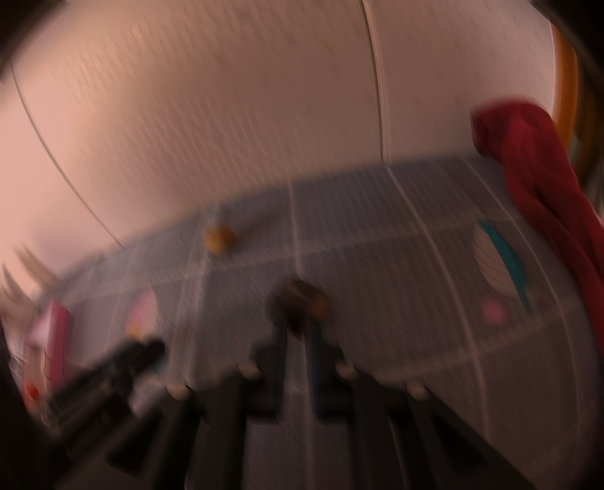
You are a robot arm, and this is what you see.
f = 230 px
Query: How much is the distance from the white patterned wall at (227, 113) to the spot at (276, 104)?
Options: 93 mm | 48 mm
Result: 48 mm
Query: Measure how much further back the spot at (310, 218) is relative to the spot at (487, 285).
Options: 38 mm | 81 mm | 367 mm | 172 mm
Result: 81 mm
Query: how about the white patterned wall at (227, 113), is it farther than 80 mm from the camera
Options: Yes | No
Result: Yes
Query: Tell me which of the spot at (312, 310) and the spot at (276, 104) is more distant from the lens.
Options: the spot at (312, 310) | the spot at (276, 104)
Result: the spot at (276, 104)
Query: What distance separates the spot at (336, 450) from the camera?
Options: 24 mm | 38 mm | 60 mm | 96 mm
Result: 96 mm
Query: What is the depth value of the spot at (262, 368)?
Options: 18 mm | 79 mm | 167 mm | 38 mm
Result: 79 mm
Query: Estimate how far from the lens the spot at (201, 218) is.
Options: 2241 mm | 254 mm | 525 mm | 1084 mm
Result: 254 mm
